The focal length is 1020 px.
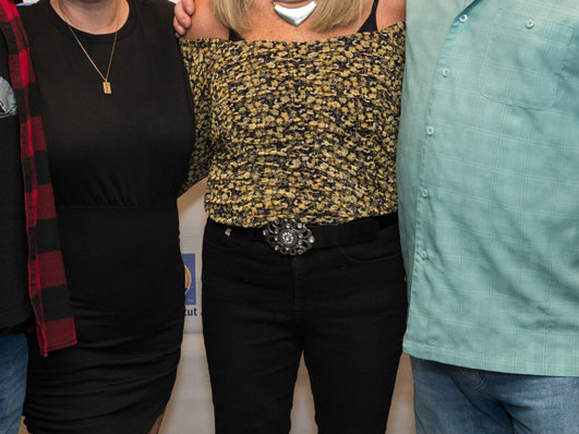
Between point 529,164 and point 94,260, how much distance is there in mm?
792

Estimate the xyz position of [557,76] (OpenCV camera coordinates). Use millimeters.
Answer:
(441, -232, 1688)

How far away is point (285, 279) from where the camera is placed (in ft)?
6.22

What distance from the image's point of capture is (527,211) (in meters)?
1.74

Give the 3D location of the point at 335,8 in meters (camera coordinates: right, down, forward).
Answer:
(0.09, -0.40, 1.94)

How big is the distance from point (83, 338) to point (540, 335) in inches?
32.1

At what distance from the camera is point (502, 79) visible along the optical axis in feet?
5.64

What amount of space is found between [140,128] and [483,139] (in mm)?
622

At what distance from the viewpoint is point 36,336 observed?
6.03 feet

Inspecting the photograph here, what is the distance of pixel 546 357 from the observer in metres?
1.77

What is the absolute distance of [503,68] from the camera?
1.72m

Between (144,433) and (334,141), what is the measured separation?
0.68 metres

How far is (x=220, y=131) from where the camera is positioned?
6.36ft

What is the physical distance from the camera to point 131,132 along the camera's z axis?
1.87 meters

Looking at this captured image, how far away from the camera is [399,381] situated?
3009 mm

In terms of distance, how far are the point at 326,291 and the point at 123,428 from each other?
1.54 ft

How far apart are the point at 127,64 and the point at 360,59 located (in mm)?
448

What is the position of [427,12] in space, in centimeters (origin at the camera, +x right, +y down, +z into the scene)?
(25, -37, 185)
